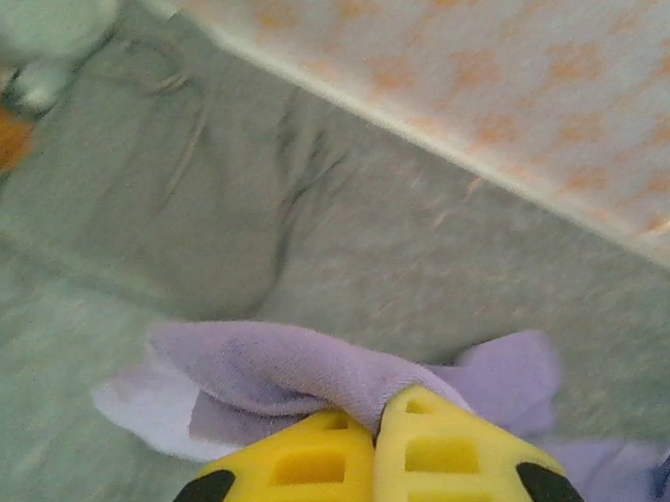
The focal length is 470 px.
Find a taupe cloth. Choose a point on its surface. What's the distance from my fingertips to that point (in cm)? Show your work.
Where the fingertips would meet: pixel (376, 411), depth: about 9.4 cm
Taupe cloth: pixel (86, 209), depth: about 35.9 cm
Forward = object depth - fingertip depth = 35.9 - 9.4 = 26.5 cm
Right of the fingertips: about -22.3 cm
Down from the fingertips: about -5.9 cm
Straight-line distance = sqrt(forward^2 + right^2 + down^2) = sqrt(26.5^2 + (-22.3)^2 + (-5.9)^2) = 35.1 cm
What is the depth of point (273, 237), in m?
0.403
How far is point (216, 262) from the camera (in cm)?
38.5
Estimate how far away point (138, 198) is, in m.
0.373
